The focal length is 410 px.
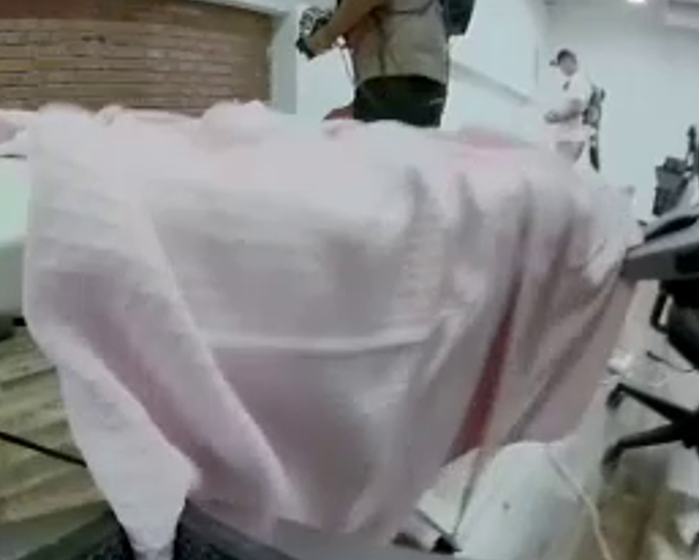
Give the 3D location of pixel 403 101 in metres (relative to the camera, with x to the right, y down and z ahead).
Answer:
(0.193, -0.541, 1.312)

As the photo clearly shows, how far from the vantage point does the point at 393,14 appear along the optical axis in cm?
122.8

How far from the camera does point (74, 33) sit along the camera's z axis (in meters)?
1.306

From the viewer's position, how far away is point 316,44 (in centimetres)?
136.1

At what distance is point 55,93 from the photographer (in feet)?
4.293

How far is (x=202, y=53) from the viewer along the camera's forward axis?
1864 mm

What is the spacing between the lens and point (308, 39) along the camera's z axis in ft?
4.472

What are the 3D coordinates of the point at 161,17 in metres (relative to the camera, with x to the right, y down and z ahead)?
(-0.753, -1.274, 1.623)

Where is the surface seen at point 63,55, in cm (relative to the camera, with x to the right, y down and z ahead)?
(-107.0, -99.2, 129.2)

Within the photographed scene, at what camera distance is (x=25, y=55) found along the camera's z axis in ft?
3.796

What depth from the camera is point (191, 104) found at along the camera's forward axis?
189.1 centimetres

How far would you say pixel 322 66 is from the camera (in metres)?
2.294
